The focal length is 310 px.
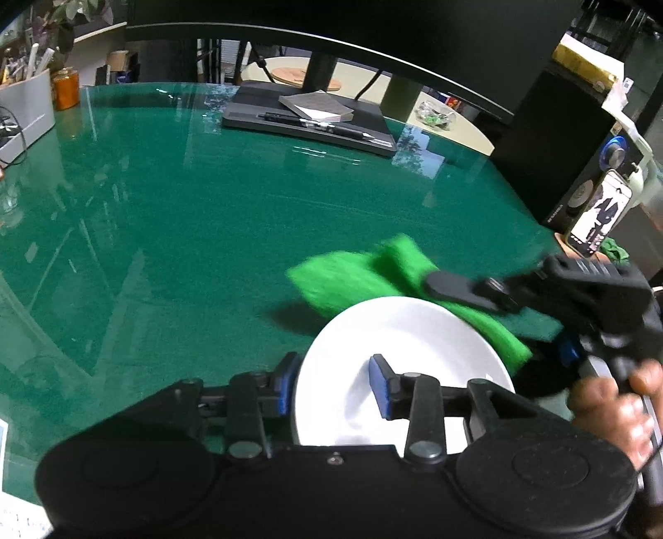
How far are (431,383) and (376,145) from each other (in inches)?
12.79

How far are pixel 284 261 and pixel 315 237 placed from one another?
0.120ft

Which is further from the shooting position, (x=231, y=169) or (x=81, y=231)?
(x=231, y=169)

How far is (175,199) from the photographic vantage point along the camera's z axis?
0.217 m

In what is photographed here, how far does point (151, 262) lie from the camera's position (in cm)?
17.8

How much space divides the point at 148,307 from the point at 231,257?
6.6cm

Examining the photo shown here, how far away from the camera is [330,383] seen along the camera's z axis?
12.9 cm

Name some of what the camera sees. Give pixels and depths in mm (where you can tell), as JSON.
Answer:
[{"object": "phone", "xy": [600, 215]}, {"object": "orange can", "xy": [66, 89]}, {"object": "large monitor", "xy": [332, 24], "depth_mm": 243}, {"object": "cloth", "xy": [365, 277], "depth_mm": 163}, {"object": "notebook", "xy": [314, 114], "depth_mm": 334}, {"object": "grey box", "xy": [24, 120]}]

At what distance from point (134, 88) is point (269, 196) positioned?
369mm

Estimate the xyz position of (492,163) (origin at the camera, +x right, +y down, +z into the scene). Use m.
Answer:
(0.302, -0.240, 0.507)

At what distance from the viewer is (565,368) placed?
152 millimetres

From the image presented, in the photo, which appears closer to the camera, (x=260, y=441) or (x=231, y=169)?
(x=260, y=441)

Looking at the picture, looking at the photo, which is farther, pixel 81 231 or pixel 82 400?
pixel 81 231

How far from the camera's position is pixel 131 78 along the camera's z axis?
1183 mm

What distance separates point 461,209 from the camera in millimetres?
338

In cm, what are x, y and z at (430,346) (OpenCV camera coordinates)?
(5.0, 3.1, 15.6)

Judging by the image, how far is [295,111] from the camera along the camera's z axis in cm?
34.0

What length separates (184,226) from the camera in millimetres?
204
